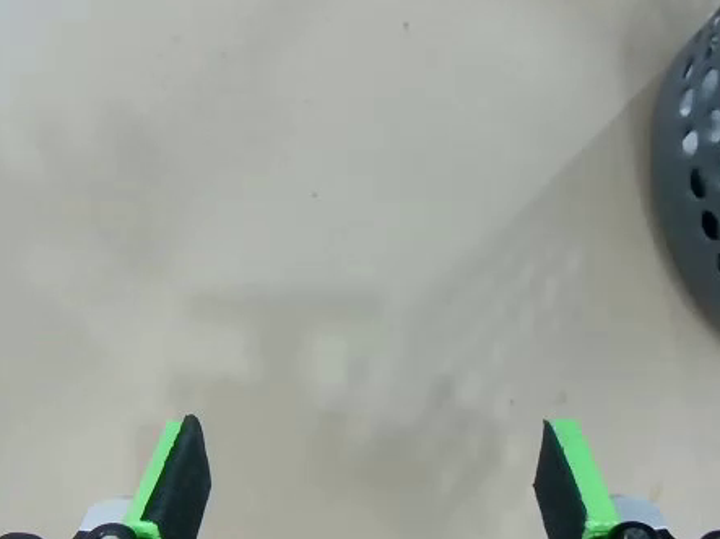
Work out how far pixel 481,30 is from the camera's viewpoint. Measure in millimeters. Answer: 268
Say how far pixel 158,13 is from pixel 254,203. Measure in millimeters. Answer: 105
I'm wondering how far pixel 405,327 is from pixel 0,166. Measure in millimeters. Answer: 195
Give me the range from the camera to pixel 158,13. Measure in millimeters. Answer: 246
